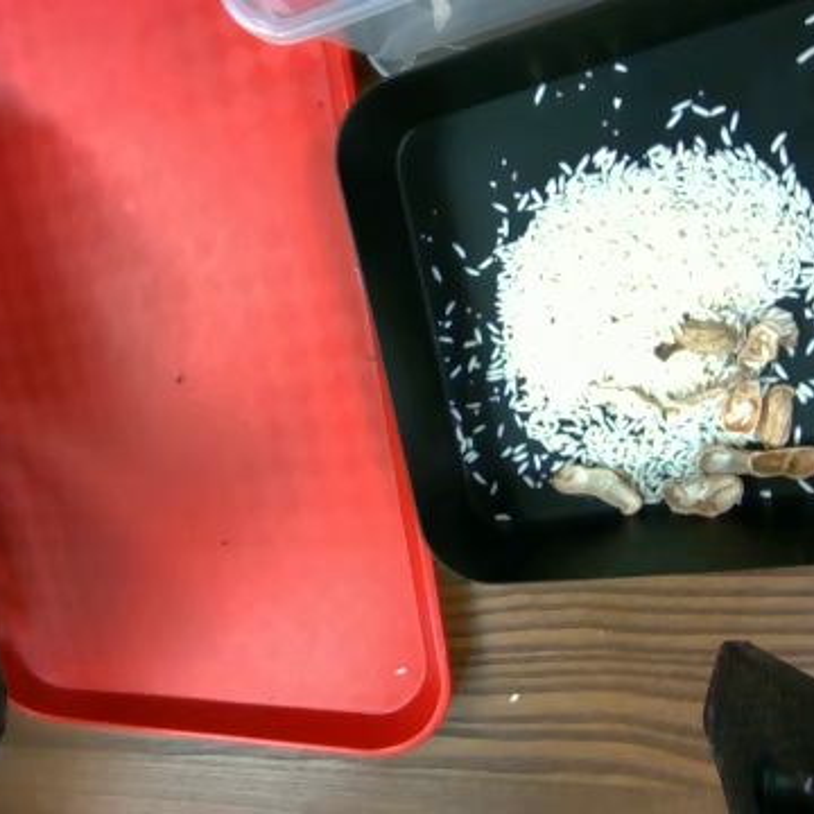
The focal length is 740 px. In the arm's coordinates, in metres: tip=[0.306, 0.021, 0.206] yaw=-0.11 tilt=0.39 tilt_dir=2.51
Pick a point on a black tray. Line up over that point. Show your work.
Black tray: pixel (448, 120)
Spot straight below the gripper: (538, 374)
Gap right in the image ≈ -0.040 m
Gap up in the image ≈ 0.096 m
Image right, in the arm's axes = (cos(yaw), sin(yaw)) = (cos(-0.11), sin(-0.11)) = (0.994, -0.110)
Image up, in the arm's axes = (-sin(yaw), cos(yaw)) = (0.110, 0.994)
Move = gap right × image right + gap up × image up = -0.040 × (0.994, -0.110) + 0.096 × (0.110, 0.994) = (-0.029, 0.100) m
Target = tip + move = (0.306, 0.021) + (-0.029, 0.100) = (0.277, 0.121) m
Distance to move = √((-0.029)² + 0.100²) = 0.104 m
Lined up already (within 0.02 m)? 0.104 ≥ 0.02, so no
